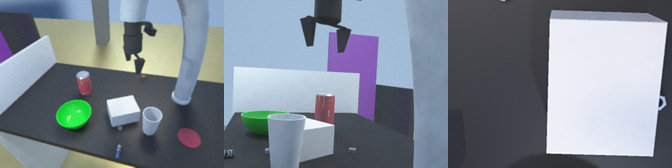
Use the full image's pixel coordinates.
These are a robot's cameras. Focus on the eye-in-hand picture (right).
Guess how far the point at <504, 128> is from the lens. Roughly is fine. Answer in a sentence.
Relative to the camera, the point at <504, 128> sits at a depth of 0.39 m.
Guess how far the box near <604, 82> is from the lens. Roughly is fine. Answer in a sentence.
Relative to the camera, the box near <604, 82> sits at a depth of 0.30 m.
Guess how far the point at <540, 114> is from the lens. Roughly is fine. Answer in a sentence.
Relative to the camera, the point at <540, 114> sits at a depth of 0.39 m.
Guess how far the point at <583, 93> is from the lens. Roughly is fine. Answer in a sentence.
Relative to the camera, the point at <583, 93> sits at a depth of 0.31 m.
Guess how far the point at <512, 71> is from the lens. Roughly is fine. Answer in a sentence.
Relative to the camera, the point at <512, 71> sits at a depth of 0.37 m.
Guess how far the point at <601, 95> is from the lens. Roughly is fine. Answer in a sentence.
Relative to the camera, the point at <601, 95> sits at a depth of 0.31 m.
